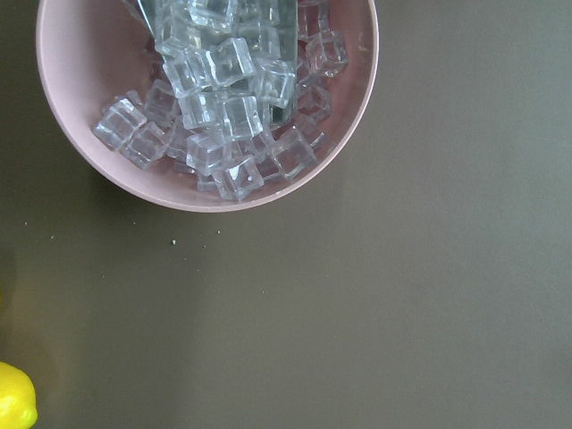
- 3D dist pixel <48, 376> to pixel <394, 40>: 39.7 cm.
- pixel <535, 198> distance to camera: 34.5 cm.
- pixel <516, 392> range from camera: 34.9 cm.
